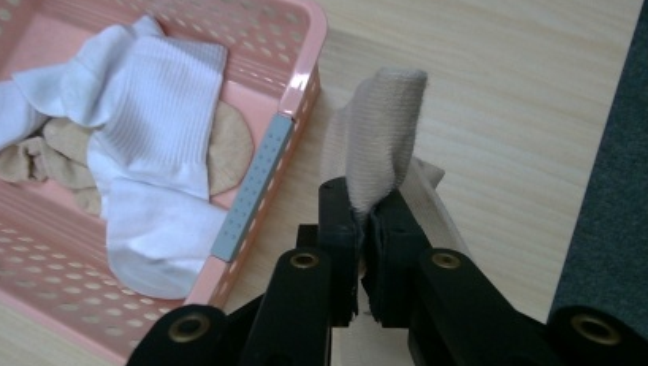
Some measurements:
Could you check which is nearer to the camera, the beige sock seen at (379,138) or the pink plastic basket seen at (252,192)? Answer in a sentence. Answer: It looks like the beige sock is nearer.
Looking at this photo, what's the depth of the spot at pixel (35,124)? I need it in cm. No need to be exact. Tell me briefly. Answer: Depth: 26 centimetres.
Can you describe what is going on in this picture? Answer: A black gripper is holding a piece of light greyish-beige fabric above a pale wood-look surface. To the left is a pink plastic basket with white and beige socks inside.
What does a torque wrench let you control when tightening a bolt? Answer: It lets you control how much turning force is applied to the bolt.
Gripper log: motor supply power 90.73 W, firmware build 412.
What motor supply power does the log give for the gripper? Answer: 90.73 W
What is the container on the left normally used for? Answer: Holding and storing small items
Looking at this photo, what's the depth of the spot at pixel (523,273)? I need it in cm. No need to be exact. Answer in a sentence. Answer: Its depth is about 23 centimetres.
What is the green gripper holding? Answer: The gripper is black; it holds light-coloured fabric.
